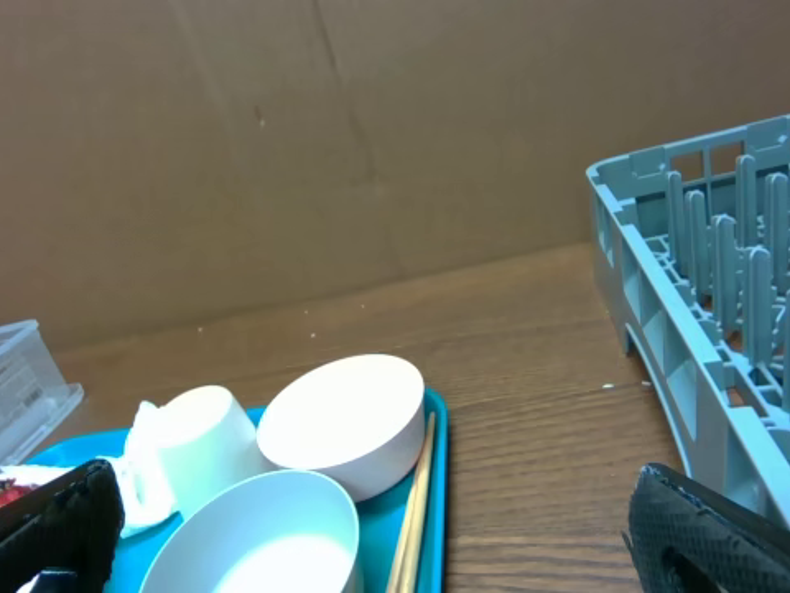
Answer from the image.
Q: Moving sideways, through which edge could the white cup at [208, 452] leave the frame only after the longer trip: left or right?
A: Right.
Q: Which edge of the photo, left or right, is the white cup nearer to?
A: Left.
